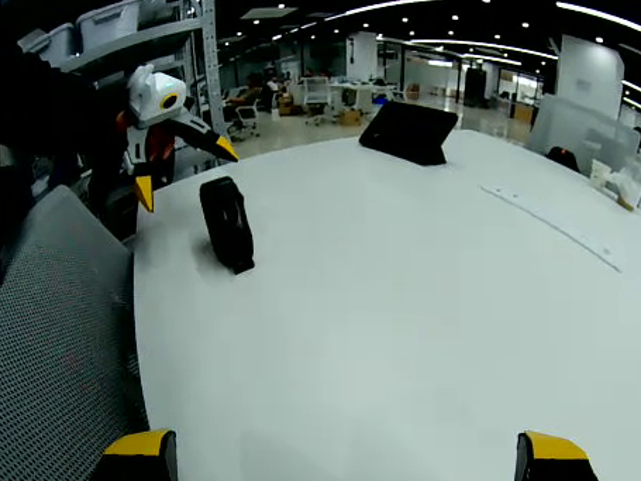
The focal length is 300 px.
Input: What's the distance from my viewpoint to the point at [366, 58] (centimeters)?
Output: 499.6 cm
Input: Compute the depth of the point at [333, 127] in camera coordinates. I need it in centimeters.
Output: 374.5 cm
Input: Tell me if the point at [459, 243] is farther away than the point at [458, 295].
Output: Yes
